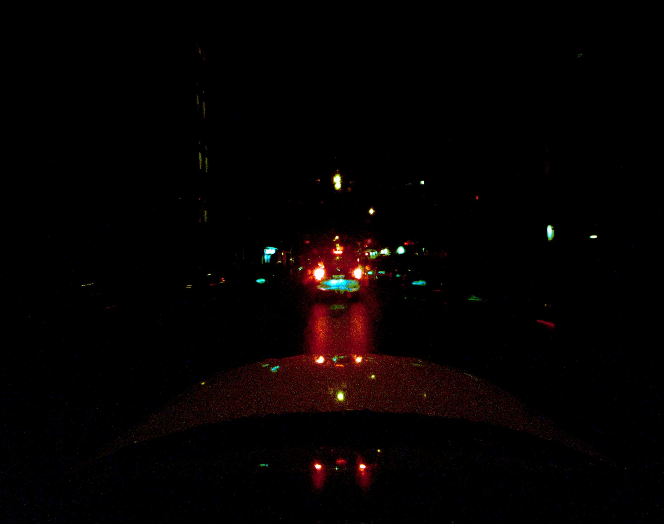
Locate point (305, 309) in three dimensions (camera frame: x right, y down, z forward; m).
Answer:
(-0.99, 1.53, 7.85)

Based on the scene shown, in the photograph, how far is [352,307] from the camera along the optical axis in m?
8.09

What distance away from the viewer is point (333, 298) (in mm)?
9891

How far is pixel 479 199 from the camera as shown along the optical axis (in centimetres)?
2045

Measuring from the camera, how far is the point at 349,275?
997 cm

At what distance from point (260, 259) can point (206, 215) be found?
31.1 feet

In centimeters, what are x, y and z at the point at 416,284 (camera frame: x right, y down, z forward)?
(249, 74, 775)

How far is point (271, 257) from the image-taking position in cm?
3005

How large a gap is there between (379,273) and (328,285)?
16.0 feet

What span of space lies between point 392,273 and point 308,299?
155 inches

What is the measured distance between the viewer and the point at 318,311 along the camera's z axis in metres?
7.60

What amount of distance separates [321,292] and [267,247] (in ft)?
53.8

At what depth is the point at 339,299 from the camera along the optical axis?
32.1 feet

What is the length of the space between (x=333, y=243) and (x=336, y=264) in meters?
0.85

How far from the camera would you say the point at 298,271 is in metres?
29.2

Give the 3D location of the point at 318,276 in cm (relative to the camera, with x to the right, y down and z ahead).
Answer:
(-75, 65, 1008)

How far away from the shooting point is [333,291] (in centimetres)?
986
